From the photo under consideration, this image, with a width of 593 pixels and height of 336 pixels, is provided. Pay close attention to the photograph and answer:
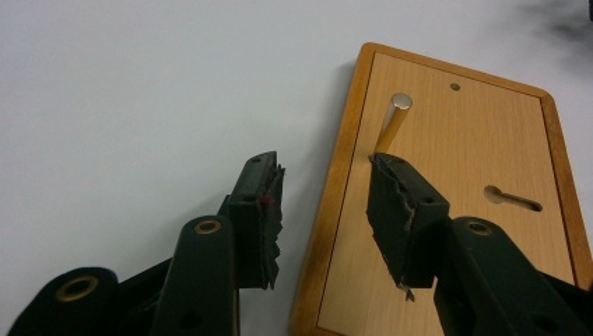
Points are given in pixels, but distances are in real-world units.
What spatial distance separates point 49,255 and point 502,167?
8.37 inches

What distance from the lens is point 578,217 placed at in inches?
5.54

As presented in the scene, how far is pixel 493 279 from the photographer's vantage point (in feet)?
0.18

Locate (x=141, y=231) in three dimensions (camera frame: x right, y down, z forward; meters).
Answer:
(-0.070, 0.029, 0.137)

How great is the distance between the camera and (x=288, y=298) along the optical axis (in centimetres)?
13.0

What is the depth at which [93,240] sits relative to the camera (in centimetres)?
13.3

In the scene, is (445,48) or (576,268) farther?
(445,48)

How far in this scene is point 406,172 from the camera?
3.47 inches

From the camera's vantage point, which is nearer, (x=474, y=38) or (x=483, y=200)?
(x=483, y=200)

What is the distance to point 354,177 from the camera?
144 mm

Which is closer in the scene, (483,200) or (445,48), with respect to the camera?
(483,200)

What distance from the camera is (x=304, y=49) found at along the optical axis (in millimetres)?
208

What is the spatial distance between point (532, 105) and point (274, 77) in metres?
0.15

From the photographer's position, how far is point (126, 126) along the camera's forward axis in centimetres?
16.3

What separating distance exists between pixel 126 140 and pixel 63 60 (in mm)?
75

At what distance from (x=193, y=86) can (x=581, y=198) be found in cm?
23.3

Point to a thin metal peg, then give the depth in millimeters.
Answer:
(392, 122), 114 millimeters

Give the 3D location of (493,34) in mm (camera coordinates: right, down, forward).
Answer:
(157, -107, 240)
